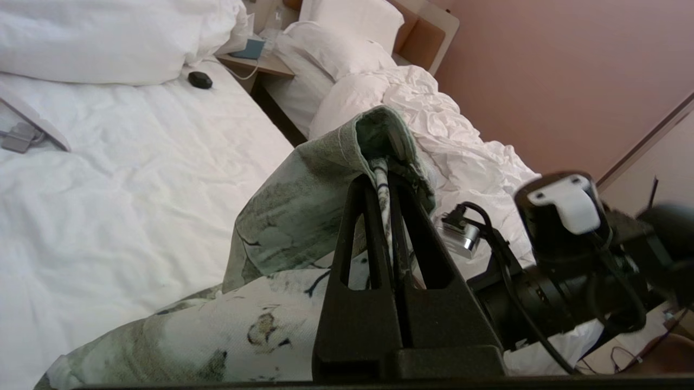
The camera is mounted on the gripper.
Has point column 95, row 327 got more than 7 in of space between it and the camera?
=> yes
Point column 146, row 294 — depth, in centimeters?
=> approximately 45.5 cm
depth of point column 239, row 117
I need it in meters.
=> approximately 0.854 m
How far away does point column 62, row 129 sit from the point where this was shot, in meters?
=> approximately 0.616 m
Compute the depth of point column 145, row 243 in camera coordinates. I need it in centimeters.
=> approximately 52.1 cm
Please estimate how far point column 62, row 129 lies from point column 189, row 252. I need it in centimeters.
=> approximately 33.8 cm
